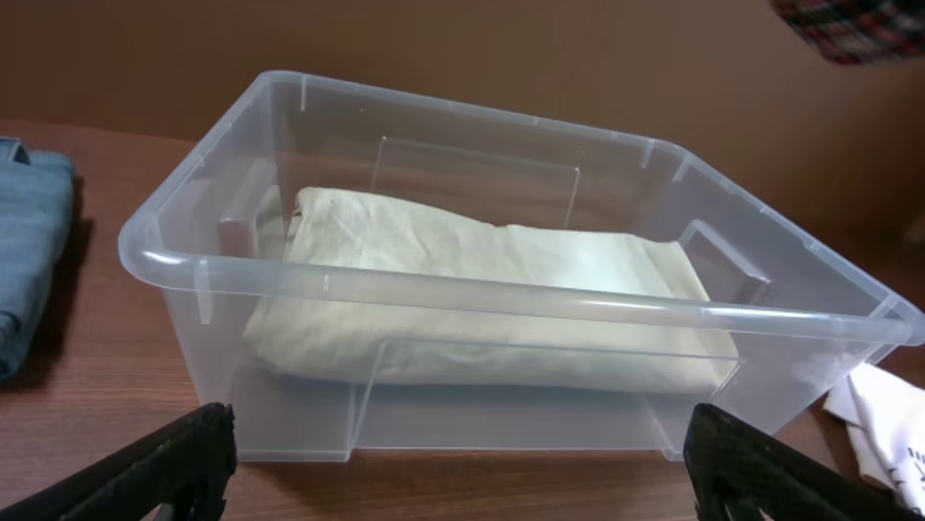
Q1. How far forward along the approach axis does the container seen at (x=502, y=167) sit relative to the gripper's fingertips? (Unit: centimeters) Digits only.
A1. 35.0

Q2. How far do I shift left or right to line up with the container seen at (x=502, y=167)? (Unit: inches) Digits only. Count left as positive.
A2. -1.3

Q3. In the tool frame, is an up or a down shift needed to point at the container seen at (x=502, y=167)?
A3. down

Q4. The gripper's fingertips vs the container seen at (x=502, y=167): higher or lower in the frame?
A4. lower

